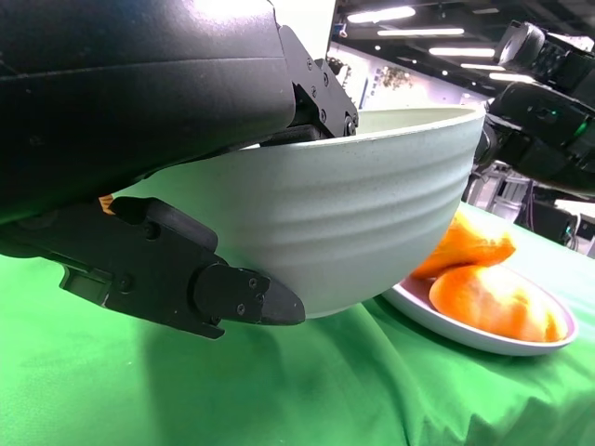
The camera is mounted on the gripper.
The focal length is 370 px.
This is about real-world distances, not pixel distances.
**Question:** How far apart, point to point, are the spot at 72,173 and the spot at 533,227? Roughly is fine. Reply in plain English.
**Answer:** Around 286 cm, point to point.

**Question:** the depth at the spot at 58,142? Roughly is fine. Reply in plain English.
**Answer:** 6 cm from the camera.

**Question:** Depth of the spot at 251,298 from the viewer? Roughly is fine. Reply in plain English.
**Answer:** 13 cm.

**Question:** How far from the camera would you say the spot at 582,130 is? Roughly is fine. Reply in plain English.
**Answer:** Close to 32 cm.

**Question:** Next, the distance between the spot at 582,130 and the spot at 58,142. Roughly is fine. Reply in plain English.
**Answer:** About 39 cm.

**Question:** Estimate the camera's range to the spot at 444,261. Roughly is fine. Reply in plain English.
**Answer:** Somewhere near 33 cm.

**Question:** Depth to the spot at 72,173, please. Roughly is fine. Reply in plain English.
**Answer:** I'd estimate 6 cm.

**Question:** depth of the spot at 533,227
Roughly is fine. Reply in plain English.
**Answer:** Somewhere near 244 cm.

